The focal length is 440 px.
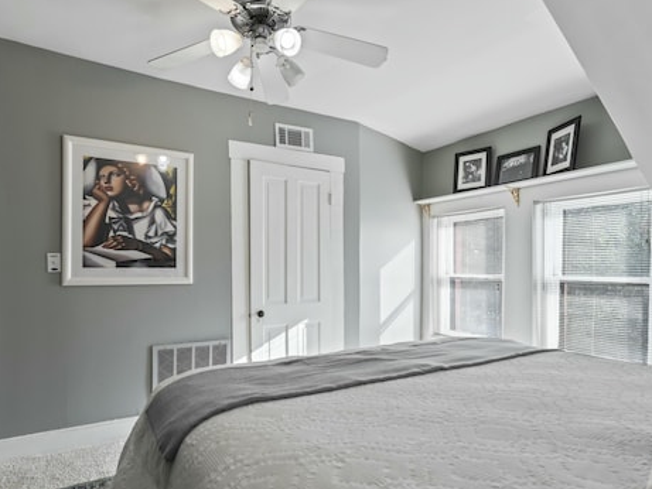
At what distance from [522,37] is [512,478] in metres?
2.59

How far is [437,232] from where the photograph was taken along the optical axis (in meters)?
4.47

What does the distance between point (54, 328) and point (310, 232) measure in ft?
6.58

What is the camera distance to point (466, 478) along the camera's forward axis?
2.71 ft

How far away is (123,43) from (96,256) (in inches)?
53.2

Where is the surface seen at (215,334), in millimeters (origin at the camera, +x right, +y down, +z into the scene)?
(-833, 677, 3277)

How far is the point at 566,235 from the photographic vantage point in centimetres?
340

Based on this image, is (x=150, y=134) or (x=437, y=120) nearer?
(x=150, y=134)

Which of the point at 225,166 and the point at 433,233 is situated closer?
the point at 225,166

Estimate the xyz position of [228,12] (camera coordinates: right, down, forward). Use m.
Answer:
(-0.44, -1.05, 2.01)

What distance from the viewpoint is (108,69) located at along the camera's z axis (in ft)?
9.69

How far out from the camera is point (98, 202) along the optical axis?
288 cm

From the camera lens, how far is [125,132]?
3006mm

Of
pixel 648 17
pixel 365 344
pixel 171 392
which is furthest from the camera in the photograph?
pixel 365 344

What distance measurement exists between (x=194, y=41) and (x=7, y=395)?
2.42 metres

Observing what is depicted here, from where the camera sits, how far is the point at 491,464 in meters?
0.89

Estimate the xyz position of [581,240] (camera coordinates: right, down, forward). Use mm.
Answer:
(1846, -21, 3293)

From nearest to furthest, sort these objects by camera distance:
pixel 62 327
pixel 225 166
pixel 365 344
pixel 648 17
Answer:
pixel 648 17 < pixel 62 327 < pixel 225 166 < pixel 365 344

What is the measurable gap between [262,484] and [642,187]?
117 inches

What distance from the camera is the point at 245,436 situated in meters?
1.05

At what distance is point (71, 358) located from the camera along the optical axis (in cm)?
276

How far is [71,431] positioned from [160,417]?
1.84 metres

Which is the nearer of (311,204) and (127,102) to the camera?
(127,102)
